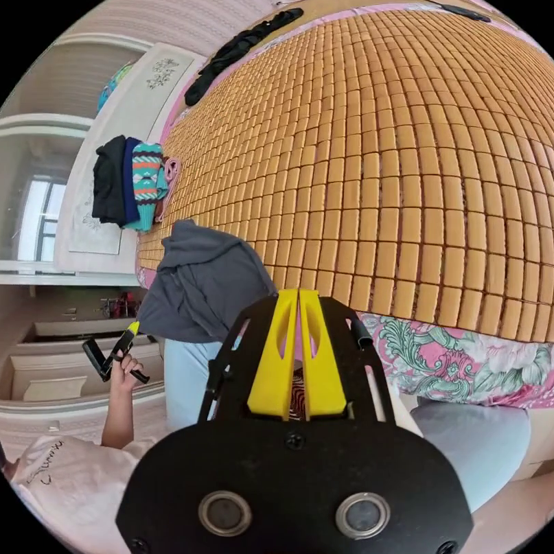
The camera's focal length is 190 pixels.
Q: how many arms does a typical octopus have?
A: eight
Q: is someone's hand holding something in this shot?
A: yes, a black and yellow device
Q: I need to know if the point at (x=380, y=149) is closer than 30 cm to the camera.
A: Yep.
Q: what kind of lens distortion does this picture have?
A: strong fisheye, with dark corners
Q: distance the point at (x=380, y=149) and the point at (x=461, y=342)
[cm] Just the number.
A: 22.5
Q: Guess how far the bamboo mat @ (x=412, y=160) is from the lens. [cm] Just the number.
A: 15.3
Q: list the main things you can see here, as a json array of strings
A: ["tiled mat", "dark grey cloth", "folded clothes", "black garment", "floral bedding", "gripper", "person's arm", "handheld device", "mirrored or glass panels"]
